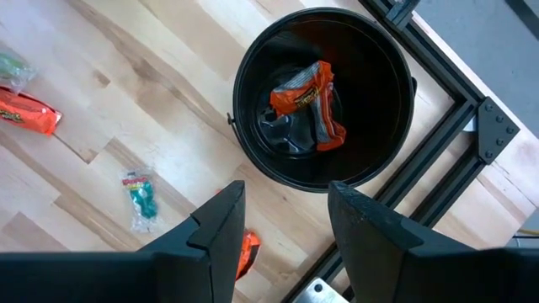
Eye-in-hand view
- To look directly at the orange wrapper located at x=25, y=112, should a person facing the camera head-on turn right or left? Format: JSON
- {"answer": "right"}
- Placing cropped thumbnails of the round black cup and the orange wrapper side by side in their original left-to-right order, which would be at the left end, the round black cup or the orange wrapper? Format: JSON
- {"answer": "the orange wrapper"}
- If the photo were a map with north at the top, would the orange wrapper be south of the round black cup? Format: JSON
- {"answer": "yes"}
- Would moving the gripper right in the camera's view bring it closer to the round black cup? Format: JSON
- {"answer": "yes"}
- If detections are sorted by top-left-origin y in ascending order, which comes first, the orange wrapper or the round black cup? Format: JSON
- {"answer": "the round black cup"}
